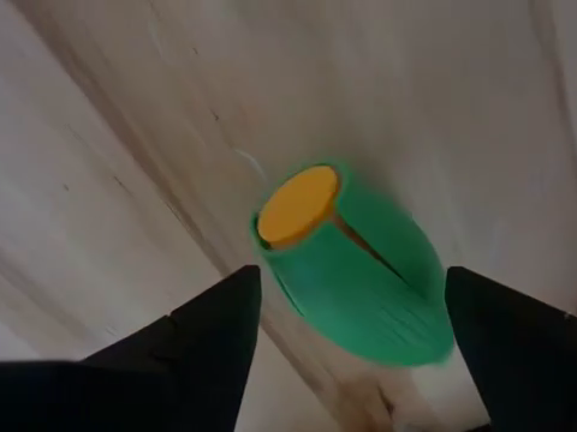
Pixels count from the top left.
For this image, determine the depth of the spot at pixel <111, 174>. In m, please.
Depth: 0.145 m.

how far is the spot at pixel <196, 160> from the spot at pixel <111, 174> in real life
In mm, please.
31 mm or so.

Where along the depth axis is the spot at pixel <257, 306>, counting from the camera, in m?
Its depth is about 0.103 m.

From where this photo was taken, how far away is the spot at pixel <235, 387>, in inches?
About 3.4 in.

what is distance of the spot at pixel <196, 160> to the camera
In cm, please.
14.2 cm from the camera.

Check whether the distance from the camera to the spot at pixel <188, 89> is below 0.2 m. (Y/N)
Y

